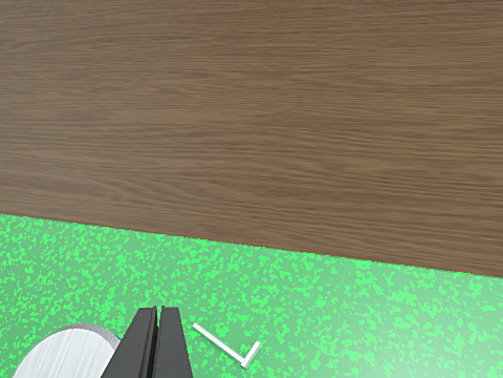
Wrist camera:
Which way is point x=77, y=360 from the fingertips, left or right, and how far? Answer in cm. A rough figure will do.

5 centimetres left.

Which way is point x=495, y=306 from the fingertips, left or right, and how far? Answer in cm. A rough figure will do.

20 centimetres right.

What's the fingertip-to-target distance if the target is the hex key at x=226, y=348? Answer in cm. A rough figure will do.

I'd put it at 23 centimetres.

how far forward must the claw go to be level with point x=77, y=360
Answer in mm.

Looks like 85 millimetres.

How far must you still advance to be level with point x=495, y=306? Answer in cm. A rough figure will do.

Roughly 16 centimetres ahead of the tips.

